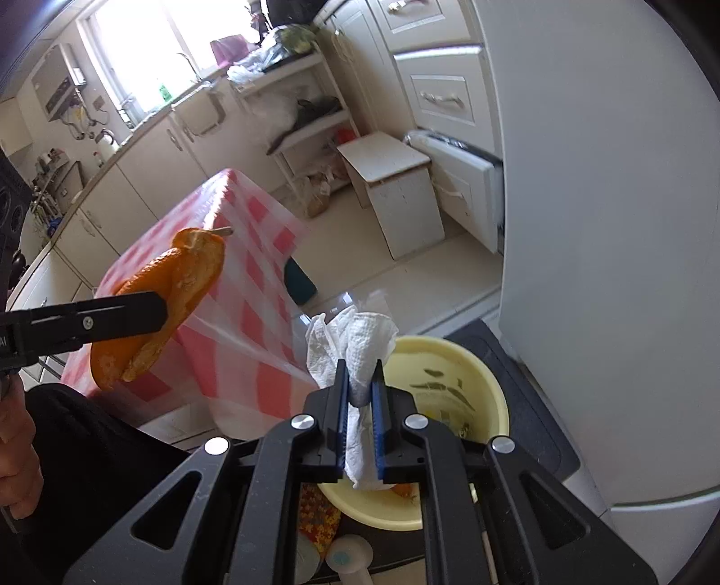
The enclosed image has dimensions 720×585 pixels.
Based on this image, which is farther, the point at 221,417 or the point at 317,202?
the point at 317,202

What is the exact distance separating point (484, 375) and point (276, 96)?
109.2 cm

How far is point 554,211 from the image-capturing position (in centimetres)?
18.3

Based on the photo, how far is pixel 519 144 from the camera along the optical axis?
0.585 feet

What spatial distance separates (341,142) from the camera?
1.036 meters

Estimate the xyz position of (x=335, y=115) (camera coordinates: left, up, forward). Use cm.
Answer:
(9.5, 71.9, 89.8)

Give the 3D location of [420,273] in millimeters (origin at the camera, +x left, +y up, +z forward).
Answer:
(-154, 72, 700)

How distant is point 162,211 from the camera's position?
1105 millimetres

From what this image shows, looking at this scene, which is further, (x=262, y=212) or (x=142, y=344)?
(x=262, y=212)

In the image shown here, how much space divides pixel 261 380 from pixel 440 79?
23.35 inches

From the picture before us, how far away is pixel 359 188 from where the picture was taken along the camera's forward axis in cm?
92.2

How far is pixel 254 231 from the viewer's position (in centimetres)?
48.5

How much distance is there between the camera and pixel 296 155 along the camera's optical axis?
1.087 metres

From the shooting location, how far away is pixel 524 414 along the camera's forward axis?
1.356 ft

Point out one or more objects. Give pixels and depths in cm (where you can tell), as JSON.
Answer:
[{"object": "grey fridge", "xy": [608, 225]}, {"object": "crumpled paper towel", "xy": [356, 342]}, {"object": "yellow bin", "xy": [455, 374], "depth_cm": 31.3}, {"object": "checked table", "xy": [252, 288], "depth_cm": 36.7}]

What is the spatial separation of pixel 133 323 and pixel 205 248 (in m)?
0.046

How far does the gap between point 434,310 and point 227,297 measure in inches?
18.09

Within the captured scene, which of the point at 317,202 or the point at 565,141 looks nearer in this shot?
the point at 565,141
